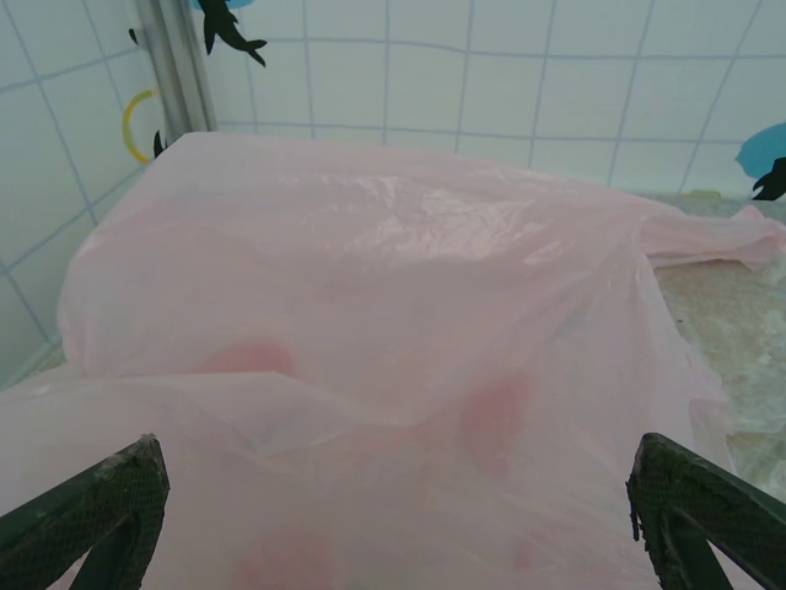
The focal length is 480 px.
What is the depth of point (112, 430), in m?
0.23
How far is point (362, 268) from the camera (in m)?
0.31
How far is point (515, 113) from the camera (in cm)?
45.1
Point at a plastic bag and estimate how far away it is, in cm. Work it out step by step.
Pixel: (399, 363)
Edges: (66, 350), (722, 404)
Size in pixels = √((722 − 66)² + (404 − 350)²) = 658 px
Actual size ≈ 35.0 cm
Depth = focal length × actual size ÷ size in pixels = 480 × 35.0 ÷ 658 = 25.5 cm
